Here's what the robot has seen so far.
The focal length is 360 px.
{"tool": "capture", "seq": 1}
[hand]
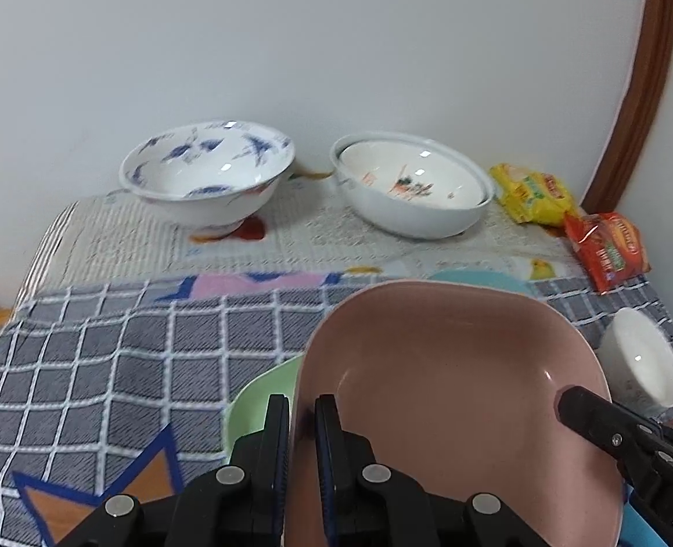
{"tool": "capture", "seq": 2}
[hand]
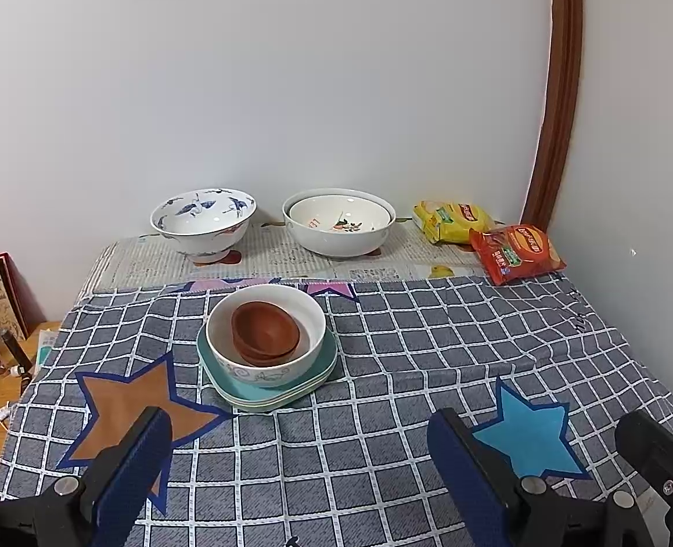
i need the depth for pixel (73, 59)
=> 43.0 centimetres
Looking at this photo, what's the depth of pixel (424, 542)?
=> 23.7 centimetres
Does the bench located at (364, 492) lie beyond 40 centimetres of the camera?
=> Nope
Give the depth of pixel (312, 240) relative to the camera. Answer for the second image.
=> 56.0 centimetres
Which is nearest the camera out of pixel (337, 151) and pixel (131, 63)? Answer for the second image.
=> Pixel (131, 63)
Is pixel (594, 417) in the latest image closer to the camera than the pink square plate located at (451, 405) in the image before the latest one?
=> Nope
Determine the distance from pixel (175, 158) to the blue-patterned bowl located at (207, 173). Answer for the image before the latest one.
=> 4.4 centimetres
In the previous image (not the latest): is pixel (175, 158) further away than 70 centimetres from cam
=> Nope
